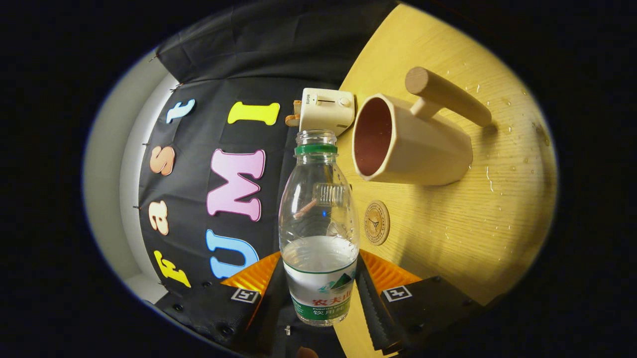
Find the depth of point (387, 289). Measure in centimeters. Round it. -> approx. 7 centimeters
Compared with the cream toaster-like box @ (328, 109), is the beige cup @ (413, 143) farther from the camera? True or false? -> false
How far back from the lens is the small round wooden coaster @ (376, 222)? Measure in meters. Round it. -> approx. 0.28 meters
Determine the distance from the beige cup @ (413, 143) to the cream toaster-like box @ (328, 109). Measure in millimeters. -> approx. 367 millimeters
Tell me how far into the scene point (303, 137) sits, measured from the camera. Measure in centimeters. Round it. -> approx. 11 centimeters
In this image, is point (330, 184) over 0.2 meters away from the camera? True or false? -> false
